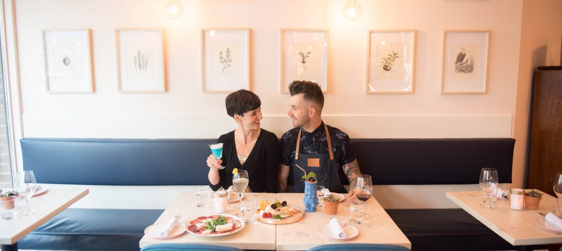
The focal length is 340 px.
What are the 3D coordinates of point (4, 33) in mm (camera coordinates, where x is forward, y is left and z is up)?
(3318, 2677, 886)

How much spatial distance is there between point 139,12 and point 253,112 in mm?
1539

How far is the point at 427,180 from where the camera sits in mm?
3318

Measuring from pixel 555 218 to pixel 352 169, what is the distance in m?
1.41

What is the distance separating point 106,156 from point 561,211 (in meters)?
3.59

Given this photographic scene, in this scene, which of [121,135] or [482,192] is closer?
[482,192]

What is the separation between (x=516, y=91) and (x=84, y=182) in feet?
14.2

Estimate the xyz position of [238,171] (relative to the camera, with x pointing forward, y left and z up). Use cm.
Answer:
(229, 28, -31)

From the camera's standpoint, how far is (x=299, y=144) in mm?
3045

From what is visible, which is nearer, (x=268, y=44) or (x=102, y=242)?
(x=102, y=242)

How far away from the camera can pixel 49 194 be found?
2.59 metres

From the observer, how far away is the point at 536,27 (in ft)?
11.8

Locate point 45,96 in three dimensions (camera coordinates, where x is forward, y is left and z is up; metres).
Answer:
(3.44, 2.36, 0.29)

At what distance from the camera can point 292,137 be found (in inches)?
122

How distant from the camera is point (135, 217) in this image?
3.05 metres

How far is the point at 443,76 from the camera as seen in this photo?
11.0ft

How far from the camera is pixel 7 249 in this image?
2.27m

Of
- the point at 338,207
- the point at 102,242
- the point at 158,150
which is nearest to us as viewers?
the point at 338,207

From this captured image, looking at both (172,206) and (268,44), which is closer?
(172,206)

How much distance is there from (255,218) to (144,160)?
1659 millimetres

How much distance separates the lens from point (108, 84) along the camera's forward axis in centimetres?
340

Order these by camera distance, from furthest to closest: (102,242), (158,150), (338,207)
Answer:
(158,150) > (102,242) > (338,207)

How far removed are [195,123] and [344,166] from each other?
1.51 meters
